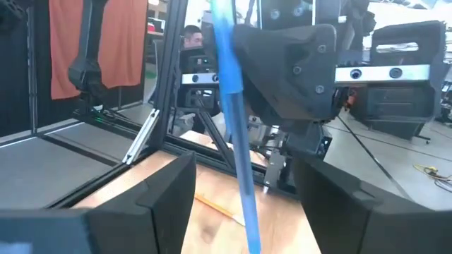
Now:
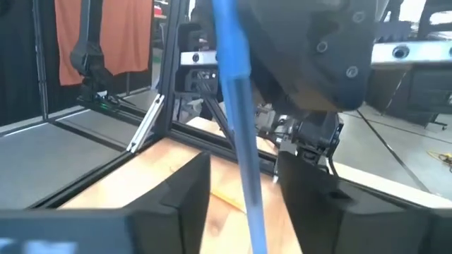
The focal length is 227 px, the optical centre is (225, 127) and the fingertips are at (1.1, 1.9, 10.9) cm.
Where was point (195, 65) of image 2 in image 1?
[194, 85]
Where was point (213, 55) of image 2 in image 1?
[210, 76]
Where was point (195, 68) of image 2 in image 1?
[194, 87]
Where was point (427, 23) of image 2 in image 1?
[375, 52]
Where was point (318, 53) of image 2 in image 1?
[294, 74]
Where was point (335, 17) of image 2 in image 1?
[307, 46]
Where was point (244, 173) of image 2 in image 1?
[240, 174]
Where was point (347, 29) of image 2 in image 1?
[315, 57]
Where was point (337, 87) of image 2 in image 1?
[310, 100]
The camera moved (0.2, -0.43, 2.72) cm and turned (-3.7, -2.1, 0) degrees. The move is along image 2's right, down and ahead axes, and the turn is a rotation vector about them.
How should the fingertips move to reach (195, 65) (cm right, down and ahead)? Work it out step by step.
Same point in image 1: (194, 85)
Lens distortion: small
Corrected for the turn = (194, 85) rotated by (3.7, 2.1, 0) degrees = (202, 70)
Disparity in x = 202 - 195 = 7 px, too small to triangulate
Depth ≈ 17.0 cm
Right of the camera = (x - centre x) · depth / focal length = (195 - 225) · 17.0 / 227 = -2.2 cm
Down from the camera = (y - centre y) · depth / focal length = (65 - 127) · 17.0 / 227 = -4.6 cm
From the fingertips = (right, down, depth) - fingertips = (-2.2, -4.6, 17.0) - (1.1, 1.9, 10.9) = (-3.3, -6.5, 6.1) cm
Between the fingers? no
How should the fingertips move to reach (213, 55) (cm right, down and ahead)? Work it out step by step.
Same point in image 1: (210, 76)
Lens distortion: small
Corrected for the turn = (210, 76) rotated by (3.7, 2.1, 0) degrees = (218, 60)
Disparity in x = 218 - 213 = 5 px, too small to triangulate
Depth ≈ 16.7 cm
Right of the camera = (x - centre x) · depth / focal length = (213 - 225) · 16.7 / 227 = -0.9 cm
Down from the camera = (y - centre y) · depth / focal length = (55 - 127) · 16.7 / 227 = -5.3 cm
From the fingertips = (right, down, depth) - fingertips = (-0.9, -5.3, 16.7) - (1.1, 1.9, 10.9) = (-2.0, -7.2, 5.8) cm
Between the fingers? no
